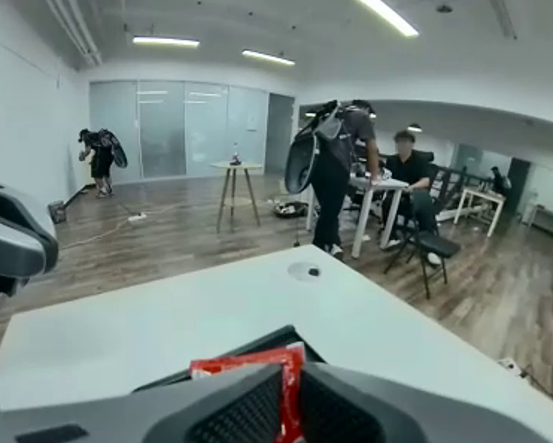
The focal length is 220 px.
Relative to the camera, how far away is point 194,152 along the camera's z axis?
210.80 inches

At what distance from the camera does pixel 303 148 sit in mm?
1598

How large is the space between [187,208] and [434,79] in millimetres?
4572

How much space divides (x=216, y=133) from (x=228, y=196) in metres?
2.323

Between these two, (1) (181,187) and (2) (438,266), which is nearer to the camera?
(2) (438,266)

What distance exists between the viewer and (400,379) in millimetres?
196

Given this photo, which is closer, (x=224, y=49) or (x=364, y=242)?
(x=364, y=242)

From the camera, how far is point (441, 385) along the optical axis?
0.180 meters

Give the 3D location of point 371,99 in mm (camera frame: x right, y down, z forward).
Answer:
(1907, -2576, 4203)

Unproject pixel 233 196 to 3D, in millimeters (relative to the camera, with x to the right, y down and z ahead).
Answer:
(-546, -324, 2850)

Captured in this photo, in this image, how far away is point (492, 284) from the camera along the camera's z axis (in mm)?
1648

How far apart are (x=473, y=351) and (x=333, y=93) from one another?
5866mm

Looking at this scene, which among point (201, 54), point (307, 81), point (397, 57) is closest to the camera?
point (397, 57)

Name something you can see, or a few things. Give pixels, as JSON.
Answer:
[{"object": "packet", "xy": [289, 391]}]

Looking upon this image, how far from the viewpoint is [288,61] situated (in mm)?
4583

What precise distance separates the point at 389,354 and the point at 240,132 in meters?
6.092

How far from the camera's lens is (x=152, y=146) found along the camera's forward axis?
484.7 centimetres

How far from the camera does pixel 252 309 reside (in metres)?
0.311
